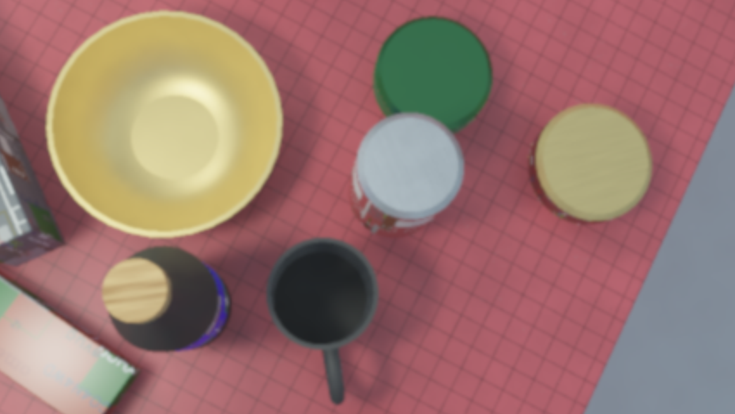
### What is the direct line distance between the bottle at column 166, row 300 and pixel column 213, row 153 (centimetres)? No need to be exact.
25 centimeters

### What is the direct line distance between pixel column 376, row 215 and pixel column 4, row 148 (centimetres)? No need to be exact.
24 centimeters

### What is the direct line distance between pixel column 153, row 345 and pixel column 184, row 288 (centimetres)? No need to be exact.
4 centimeters

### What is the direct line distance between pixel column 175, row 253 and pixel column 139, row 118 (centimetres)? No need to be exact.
19 centimeters

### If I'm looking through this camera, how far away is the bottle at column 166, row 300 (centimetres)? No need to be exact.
49 centimeters

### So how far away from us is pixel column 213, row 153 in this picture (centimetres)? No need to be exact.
73 centimeters

